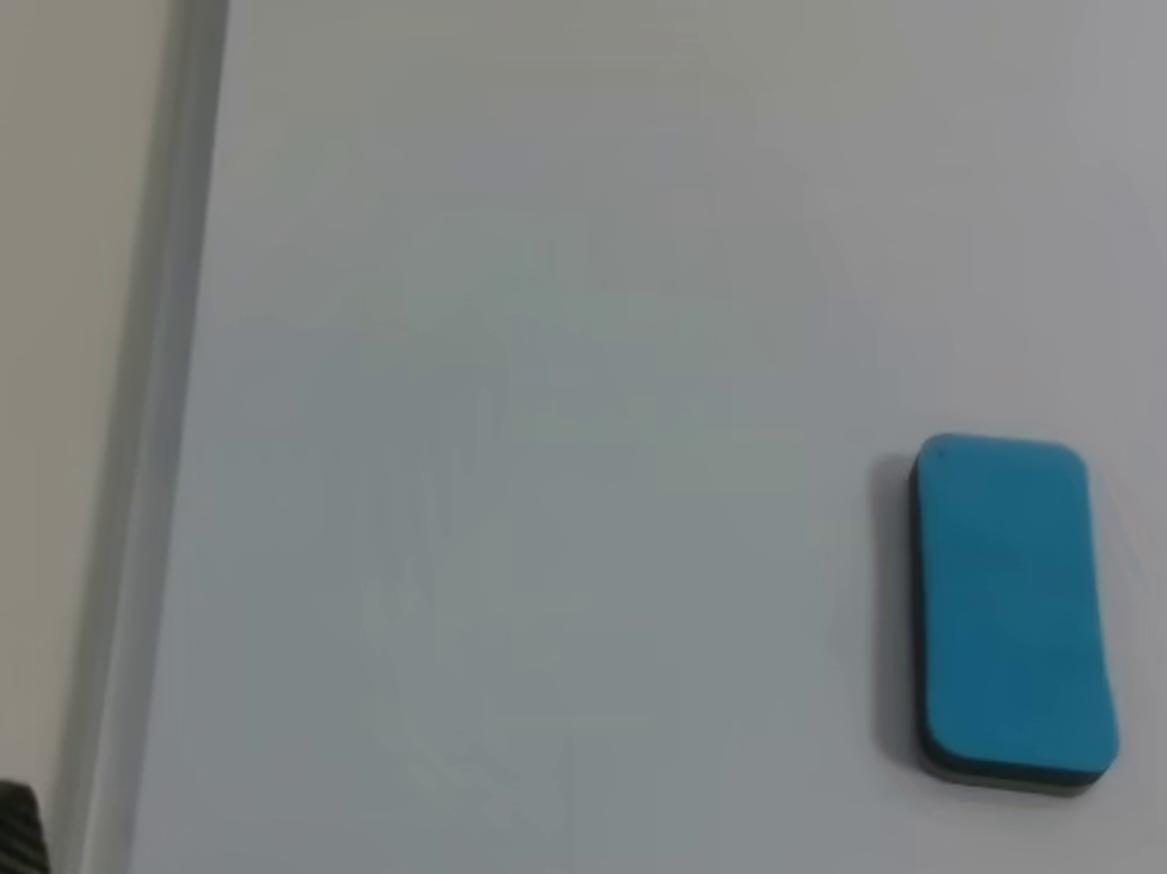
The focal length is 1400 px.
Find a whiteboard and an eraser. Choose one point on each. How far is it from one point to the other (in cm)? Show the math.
Whiteboard: pixel (536, 460), depth ≈ 46.0 cm
Eraser: pixel (1011, 609), depth ≈ 41.1 cm
Gap across the image ≈ 14.5 cm
Depth gap = 46.0 − 41.1 = 4.9 cm
Distance = √(gap across the image² + depth gap²) = √(14.5² + 4.9²) = 15.3 cm
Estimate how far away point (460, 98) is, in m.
0.532
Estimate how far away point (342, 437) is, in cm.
46.6
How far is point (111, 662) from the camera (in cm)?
43.3
